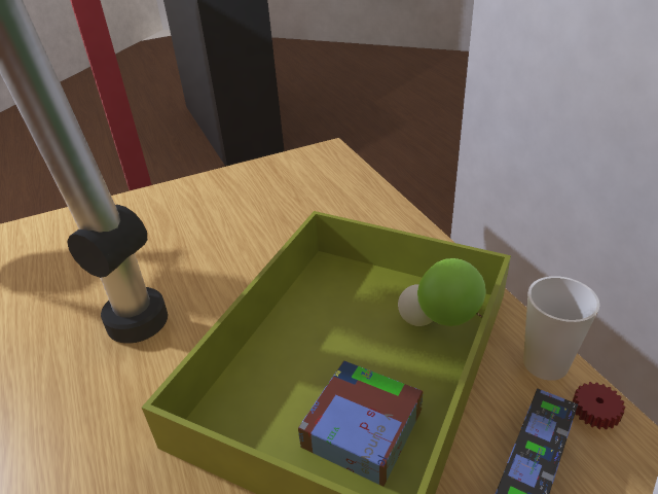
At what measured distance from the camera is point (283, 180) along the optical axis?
109.9 cm

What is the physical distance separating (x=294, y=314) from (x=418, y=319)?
17.7 centimetres

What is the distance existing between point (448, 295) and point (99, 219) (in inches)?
16.71

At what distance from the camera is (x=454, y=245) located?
0.784 meters

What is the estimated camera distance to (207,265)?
89.9cm

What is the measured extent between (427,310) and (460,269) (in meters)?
0.064

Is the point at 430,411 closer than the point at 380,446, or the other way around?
the point at 380,446

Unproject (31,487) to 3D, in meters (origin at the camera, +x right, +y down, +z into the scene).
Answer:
(-0.321, 0.259, 0.606)

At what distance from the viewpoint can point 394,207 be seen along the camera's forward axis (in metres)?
1.004

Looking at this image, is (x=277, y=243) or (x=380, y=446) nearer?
(x=380, y=446)

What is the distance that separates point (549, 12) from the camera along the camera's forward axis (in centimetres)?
102.9

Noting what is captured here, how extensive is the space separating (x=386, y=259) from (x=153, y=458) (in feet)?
1.387

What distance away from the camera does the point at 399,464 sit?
23.68 inches

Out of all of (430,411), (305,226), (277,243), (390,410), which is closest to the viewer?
(390,410)

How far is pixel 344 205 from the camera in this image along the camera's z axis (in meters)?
1.018

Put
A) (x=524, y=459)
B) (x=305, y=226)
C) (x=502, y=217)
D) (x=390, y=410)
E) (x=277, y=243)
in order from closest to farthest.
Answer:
(x=524, y=459) < (x=390, y=410) < (x=305, y=226) < (x=277, y=243) < (x=502, y=217)

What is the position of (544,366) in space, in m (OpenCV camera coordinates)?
(0.257, 0.143, 0.670)

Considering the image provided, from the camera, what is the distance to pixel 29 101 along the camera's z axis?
1.930 feet

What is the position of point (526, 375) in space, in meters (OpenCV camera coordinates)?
(0.244, 0.158, 0.692)

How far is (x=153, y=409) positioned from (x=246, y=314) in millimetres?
186

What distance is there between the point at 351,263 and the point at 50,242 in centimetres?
52.5

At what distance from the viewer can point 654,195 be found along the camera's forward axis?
93.8cm
